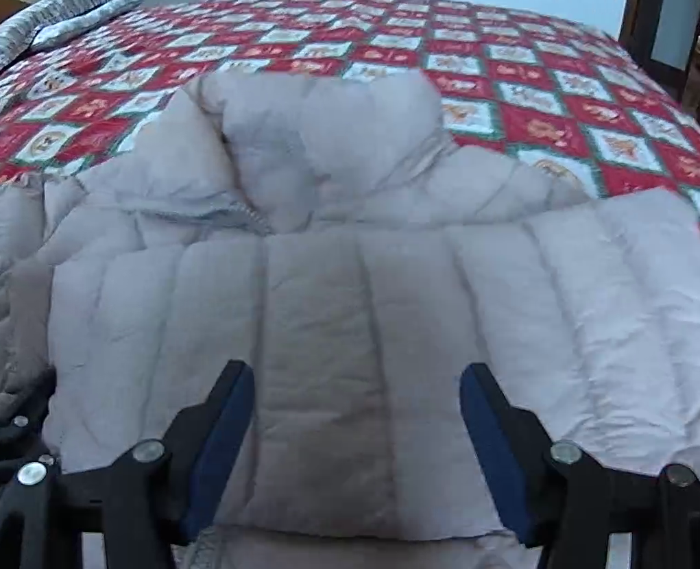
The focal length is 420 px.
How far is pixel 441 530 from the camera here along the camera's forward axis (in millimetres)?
128

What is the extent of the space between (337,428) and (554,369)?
0.093 metres

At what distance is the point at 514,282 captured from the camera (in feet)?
0.612

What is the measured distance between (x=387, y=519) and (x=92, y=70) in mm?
818

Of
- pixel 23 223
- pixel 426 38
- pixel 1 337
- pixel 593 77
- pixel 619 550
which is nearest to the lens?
pixel 619 550

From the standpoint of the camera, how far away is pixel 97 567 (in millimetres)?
104

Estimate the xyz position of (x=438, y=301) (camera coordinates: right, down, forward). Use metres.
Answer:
(0.040, 0.008, 0.189)

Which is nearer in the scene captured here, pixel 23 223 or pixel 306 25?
pixel 23 223

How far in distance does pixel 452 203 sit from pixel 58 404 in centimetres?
24.9

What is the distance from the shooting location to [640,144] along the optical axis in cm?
37.3

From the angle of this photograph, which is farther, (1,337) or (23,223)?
(23,223)

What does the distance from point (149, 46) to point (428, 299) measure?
791 millimetres

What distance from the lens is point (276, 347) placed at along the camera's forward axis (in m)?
0.176

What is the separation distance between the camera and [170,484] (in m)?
0.067

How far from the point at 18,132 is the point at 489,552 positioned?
0.679m

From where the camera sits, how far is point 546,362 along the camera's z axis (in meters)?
0.162

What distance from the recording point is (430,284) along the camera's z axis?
19.5 centimetres

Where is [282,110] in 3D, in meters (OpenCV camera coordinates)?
(-0.053, -0.134, 0.302)

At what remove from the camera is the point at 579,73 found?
0.527 m

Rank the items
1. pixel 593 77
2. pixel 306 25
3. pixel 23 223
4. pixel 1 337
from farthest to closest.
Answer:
1. pixel 306 25
2. pixel 593 77
3. pixel 23 223
4. pixel 1 337

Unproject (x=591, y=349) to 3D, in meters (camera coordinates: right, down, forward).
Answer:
(0.104, 0.030, 0.160)

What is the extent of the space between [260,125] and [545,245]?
0.225m
